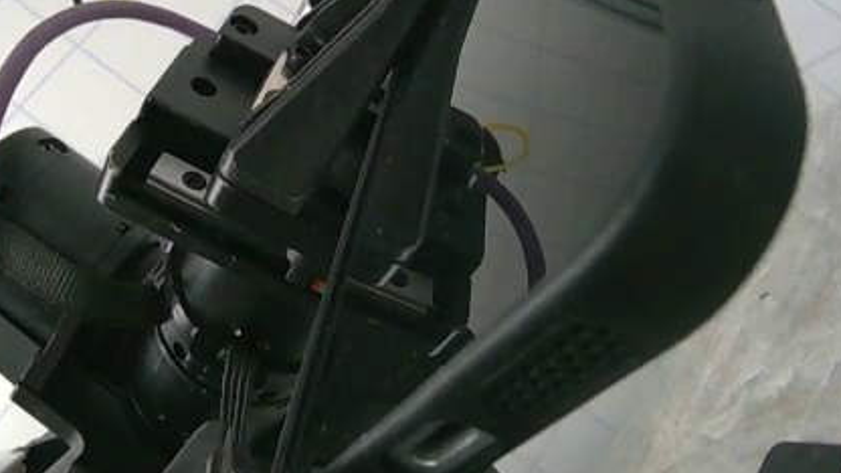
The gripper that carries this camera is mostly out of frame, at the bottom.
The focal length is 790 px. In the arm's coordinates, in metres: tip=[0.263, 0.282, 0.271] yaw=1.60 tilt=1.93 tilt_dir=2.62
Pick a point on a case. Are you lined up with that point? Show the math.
Case: pixel (668, 112)
Where the gripper would land if lowered straight down: (328, 462)
Error right in the picture ≈ 0.035 m
Error up in the picture ≈ -0.054 m, ignoring height (the point only appears above the landing spot because of the viewpoint)
Picture right, in the arm's axes = (cos(yaw), sin(yaw)) = (cos(1.60), sin(1.60)) = (-0.029, 1.000)
Picture up, in the arm's axes = (-sin(yaw), cos(yaw)) = (-1.000, -0.029)
Move = error right × picture right + error up × picture up = 0.035 × (-0.029, 1.000) + (-0.054) × (-1.000, -0.029) = (0.053, 0.037) m
Goal = tip + move = (0.263, 0.282) + (0.053, 0.037) = (0.316, 0.319) m
Distance to move = √(0.053² + 0.037²) = 0.065 m
Lined up (within 0.02 m)? 0.065 ≥ 0.02, so no
